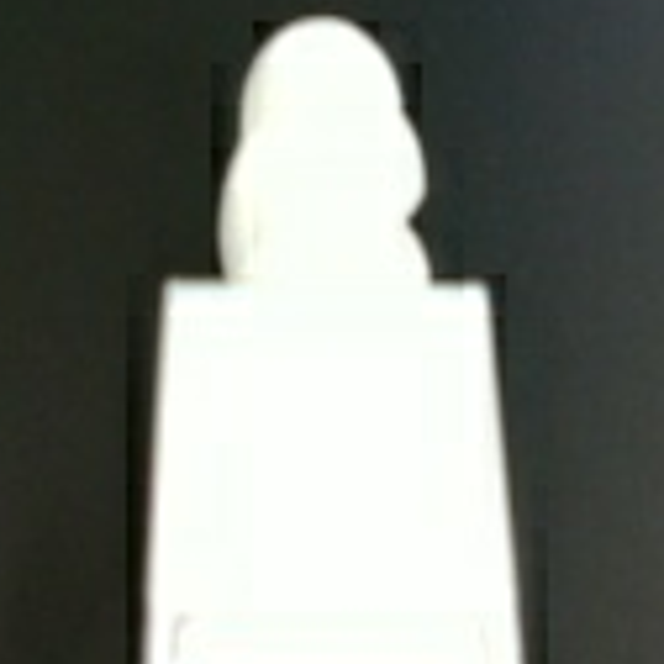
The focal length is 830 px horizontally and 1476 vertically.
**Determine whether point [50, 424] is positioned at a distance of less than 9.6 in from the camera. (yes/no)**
Yes

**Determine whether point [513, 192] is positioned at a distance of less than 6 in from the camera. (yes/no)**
Yes

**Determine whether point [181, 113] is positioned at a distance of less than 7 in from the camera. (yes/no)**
Yes

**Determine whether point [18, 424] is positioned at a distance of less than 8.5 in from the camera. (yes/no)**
Yes

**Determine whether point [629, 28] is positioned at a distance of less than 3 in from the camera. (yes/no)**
No

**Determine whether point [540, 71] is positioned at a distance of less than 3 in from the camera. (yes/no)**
No

